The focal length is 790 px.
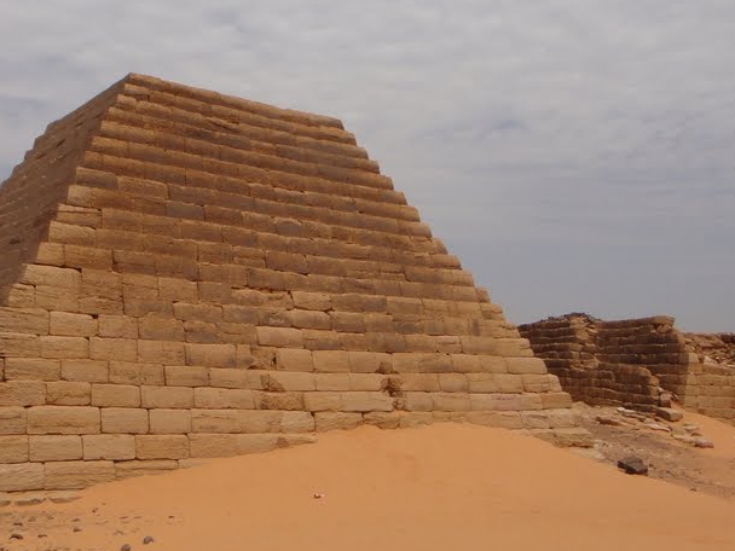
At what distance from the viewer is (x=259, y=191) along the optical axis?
9890mm

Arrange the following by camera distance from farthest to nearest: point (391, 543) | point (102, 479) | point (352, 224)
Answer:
point (352, 224), point (102, 479), point (391, 543)

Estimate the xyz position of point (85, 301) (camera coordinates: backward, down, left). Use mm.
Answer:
(-7798, 260, 2861)

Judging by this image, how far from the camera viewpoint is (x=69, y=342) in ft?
24.6

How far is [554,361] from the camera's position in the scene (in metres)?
22.8

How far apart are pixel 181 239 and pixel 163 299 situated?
82cm

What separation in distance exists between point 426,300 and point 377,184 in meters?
1.88

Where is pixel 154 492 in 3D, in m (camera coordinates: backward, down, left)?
(-7.05, 1.99, 1.96)

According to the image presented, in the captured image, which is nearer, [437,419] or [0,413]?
[0,413]

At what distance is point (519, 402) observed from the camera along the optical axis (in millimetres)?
10435

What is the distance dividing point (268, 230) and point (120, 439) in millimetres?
3291

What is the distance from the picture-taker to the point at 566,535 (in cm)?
659

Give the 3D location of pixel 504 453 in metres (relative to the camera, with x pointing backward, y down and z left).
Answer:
(-9.23, 2.06, -1.57)

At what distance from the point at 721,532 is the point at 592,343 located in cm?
1538

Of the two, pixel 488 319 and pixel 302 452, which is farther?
pixel 488 319

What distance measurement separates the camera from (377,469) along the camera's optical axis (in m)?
8.15

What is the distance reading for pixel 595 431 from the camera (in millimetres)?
15759

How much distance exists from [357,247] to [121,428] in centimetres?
408

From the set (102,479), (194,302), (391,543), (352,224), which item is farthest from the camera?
(352,224)

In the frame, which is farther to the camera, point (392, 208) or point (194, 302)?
point (392, 208)

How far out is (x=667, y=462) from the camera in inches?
523

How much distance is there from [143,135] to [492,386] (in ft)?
17.7

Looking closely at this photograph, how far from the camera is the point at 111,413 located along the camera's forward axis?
7438mm
